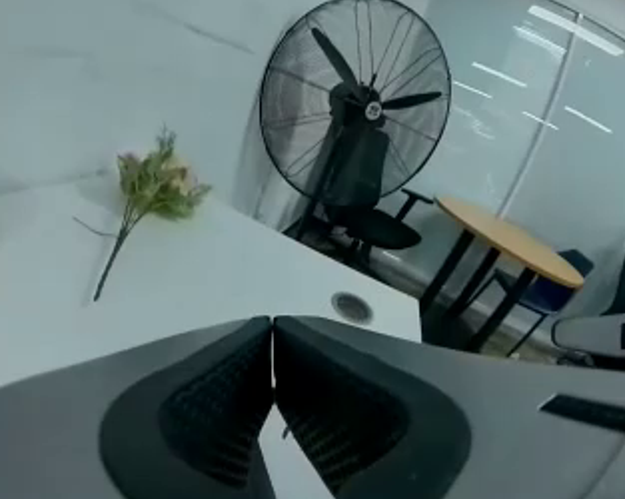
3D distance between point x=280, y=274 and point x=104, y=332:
25.1 cm
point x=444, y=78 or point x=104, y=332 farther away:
point x=444, y=78
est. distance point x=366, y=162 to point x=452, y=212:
63.6 cm
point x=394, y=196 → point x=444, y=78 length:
120.9 cm
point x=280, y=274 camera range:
44.7 cm
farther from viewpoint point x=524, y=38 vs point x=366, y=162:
point x=524, y=38
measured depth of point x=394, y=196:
216.6 cm
